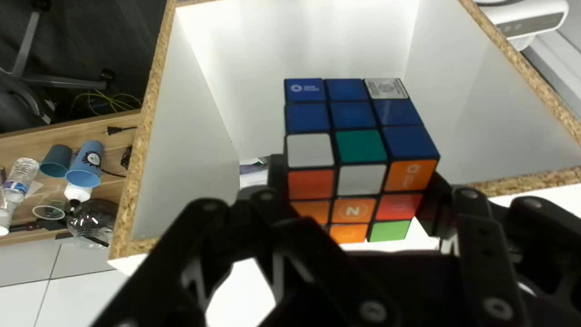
Input: How long is it, the cube at x=414, y=155 (m)?
Output: about 0.028 m
Input: To grasp the cube at x=414, y=155, what opening width is needed (m)?
Output: about 0.019 m
Input: From where this photo was taken, how far away is the cube at x=414, y=155 (m)?
Output: about 0.134 m
